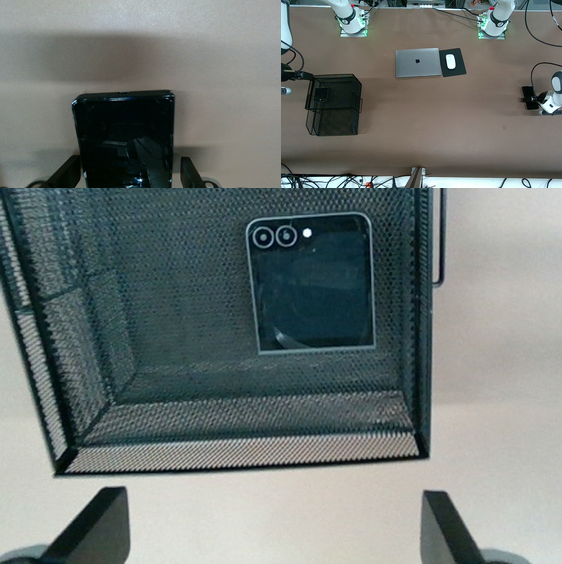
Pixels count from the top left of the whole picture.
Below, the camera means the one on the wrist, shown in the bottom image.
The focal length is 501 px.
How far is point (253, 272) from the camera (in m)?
0.292
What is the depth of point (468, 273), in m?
0.432
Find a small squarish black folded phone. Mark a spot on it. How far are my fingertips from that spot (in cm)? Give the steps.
Where the fingertips would meet: at (279, 502), depth ~ 16.4 cm
Small squarish black folded phone: at (311, 283), depth ~ 29.1 cm
Ahead = object depth - fingertip depth = 29.1 - 16.4 = 12.7 cm
Right of the fingertips ~ 1.0 cm
Down from the fingertips ~ -8.1 cm
Straight-line distance = sqrt(ahead**2 + right**2 + down**2) = sqrt(12.7**2 + 1.0**2 + (-8.1)**2) = 15.1 cm
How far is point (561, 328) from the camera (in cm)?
44.7
